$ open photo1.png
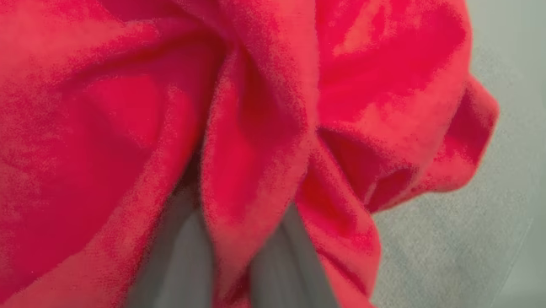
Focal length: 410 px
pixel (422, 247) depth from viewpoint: 31 cm
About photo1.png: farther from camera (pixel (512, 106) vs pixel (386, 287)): pixel (512, 106)
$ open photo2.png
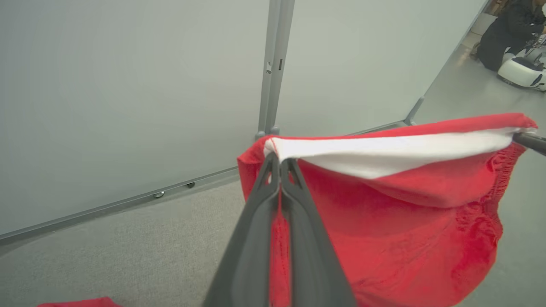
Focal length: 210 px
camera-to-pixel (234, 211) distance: 36 cm
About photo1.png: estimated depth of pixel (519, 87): 47 cm
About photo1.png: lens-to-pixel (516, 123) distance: 44 cm
